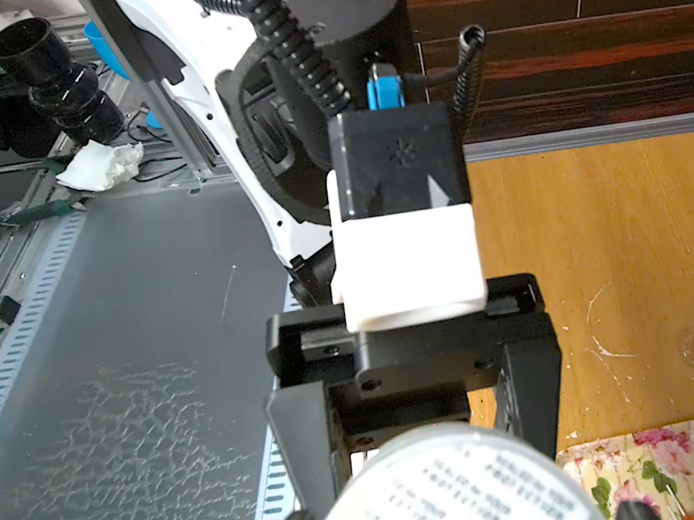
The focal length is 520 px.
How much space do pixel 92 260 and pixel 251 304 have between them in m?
0.279

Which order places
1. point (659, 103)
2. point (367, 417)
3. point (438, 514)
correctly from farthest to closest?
1. point (659, 103)
2. point (367, 417)
3. point (438, 514)

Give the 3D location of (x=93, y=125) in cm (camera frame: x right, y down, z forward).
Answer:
(-41.8, -21.8, 99.3)

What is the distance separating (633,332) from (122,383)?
0.624 m

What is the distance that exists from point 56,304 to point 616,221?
784 mm

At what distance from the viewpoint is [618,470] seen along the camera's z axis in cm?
48.7

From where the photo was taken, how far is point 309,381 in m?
0.193

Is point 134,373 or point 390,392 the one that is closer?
point 390,392

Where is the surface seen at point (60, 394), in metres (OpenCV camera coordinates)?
(-0.340, 0.152, 0.736)

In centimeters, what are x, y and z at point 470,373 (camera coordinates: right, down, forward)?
(4.5, 3.8, 18.2)

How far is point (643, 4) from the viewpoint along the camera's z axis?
24.98 inches

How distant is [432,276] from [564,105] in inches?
30.30

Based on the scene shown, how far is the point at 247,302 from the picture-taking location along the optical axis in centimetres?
73.3

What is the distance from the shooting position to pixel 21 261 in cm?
89.8

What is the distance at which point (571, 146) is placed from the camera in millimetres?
764

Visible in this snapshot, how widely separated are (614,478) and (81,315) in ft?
2.311

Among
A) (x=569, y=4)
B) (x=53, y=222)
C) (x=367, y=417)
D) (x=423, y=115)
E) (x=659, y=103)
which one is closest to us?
(x=423, y=115)

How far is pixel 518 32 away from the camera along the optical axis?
0.689 metres

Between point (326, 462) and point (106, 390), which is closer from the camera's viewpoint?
point (326, 462)

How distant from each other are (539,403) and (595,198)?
59.8 cm

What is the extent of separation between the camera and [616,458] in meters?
0.493

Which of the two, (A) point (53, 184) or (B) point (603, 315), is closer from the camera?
(B) point (603, 315)

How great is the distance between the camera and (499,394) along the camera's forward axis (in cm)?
17.9
